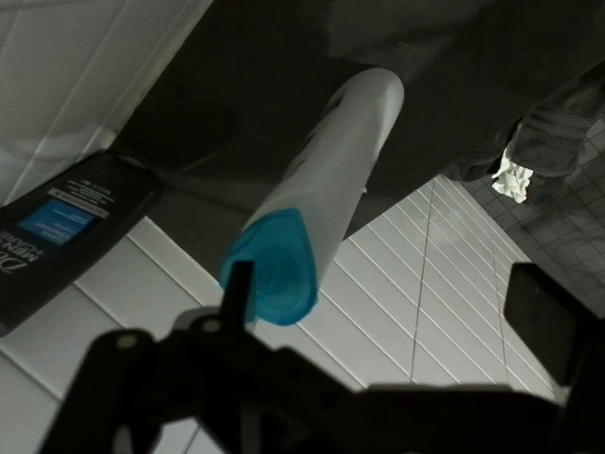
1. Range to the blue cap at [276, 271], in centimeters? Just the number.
18.1
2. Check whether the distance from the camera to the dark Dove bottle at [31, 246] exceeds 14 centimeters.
yes
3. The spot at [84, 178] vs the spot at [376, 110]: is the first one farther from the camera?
yes
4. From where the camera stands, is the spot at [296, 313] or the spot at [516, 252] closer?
spot at [296, 313]
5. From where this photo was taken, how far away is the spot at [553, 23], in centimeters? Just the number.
29.4
